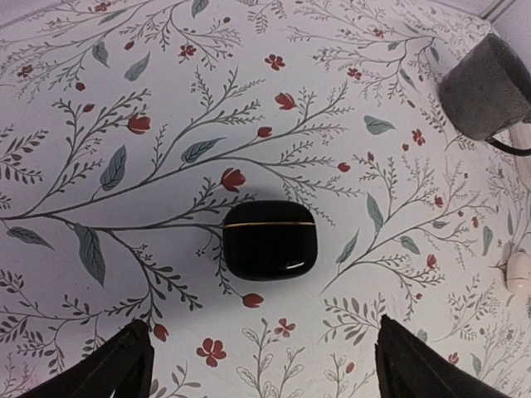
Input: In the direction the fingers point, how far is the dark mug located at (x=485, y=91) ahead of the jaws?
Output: It's 152 mm.
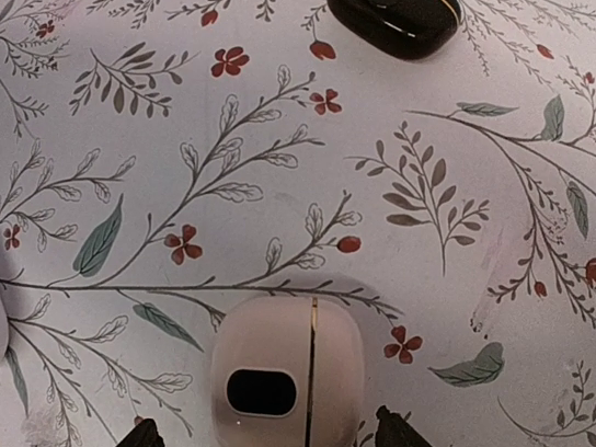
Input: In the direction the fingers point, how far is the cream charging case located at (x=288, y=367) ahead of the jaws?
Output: It's 11 mm.
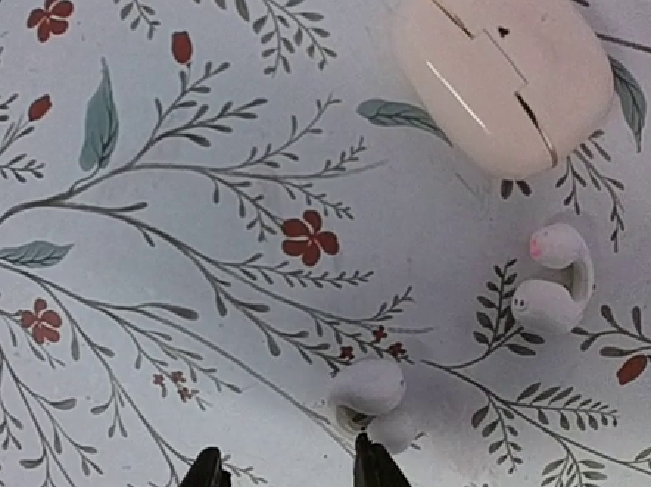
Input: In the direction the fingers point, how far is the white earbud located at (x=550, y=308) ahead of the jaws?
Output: It's 24 mm.
